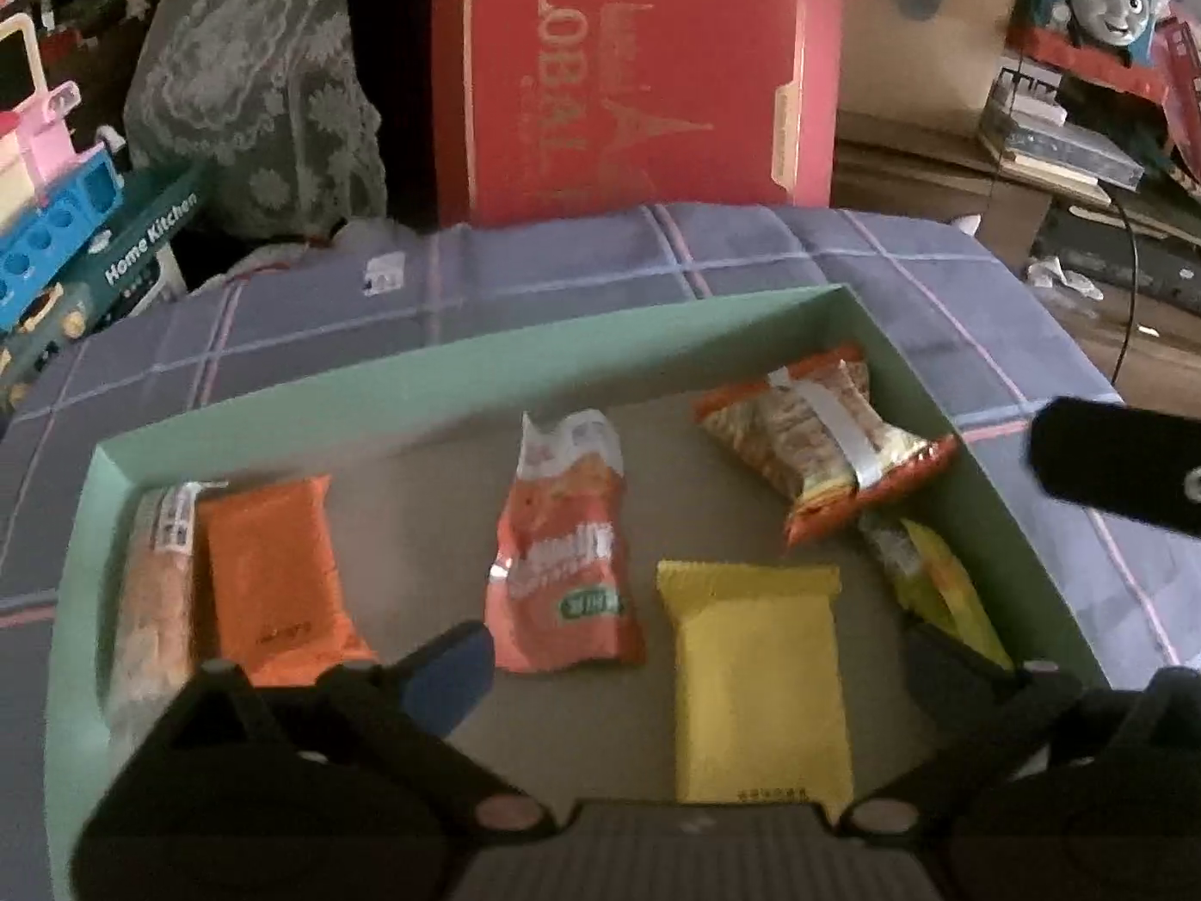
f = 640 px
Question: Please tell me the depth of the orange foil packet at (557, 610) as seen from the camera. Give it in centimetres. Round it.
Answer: Estimated at 23 centimetres.

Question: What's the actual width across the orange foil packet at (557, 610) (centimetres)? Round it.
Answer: Something like 5 centimetres.

